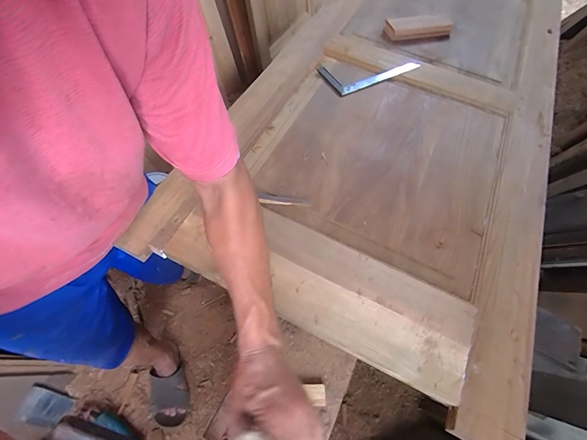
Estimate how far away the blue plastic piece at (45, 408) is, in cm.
96.0
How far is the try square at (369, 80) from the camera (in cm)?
96.2
